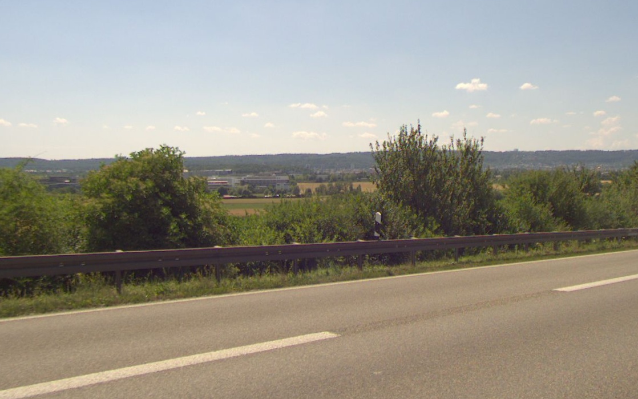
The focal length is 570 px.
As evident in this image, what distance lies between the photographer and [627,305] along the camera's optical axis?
8.85 metres

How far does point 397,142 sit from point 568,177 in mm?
11795

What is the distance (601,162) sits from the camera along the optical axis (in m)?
34.1

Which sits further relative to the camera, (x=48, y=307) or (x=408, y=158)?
(x=408, y=158)

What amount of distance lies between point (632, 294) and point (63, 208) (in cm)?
1219

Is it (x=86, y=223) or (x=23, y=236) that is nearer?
(x=23, y=236)

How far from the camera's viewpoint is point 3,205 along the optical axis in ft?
38.8

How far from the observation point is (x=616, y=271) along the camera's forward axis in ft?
44.7

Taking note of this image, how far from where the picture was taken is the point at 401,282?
11542mm

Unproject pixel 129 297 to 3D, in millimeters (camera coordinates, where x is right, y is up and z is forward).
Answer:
(-3049, -1523, 9085)

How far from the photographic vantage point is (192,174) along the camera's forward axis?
15.2m

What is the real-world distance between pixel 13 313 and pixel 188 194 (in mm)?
6118

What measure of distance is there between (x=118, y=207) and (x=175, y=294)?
3.64m

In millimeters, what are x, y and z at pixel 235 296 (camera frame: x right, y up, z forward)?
(-1412, -1587, 9599)

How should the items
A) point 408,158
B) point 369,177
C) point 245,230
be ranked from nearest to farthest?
point 245,230 → point 408,158 → point 369,177

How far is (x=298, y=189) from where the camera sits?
1849 centimetres

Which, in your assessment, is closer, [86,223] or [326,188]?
[86,223]

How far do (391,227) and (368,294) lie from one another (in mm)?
9592

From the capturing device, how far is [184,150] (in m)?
13.9

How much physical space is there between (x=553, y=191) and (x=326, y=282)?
20.5 metres

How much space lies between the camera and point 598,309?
850 cm

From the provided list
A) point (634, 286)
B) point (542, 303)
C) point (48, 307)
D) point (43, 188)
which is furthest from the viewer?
point (43, 188)

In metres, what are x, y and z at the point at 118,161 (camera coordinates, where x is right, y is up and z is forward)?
(-4.56, 0.83, 12.90)
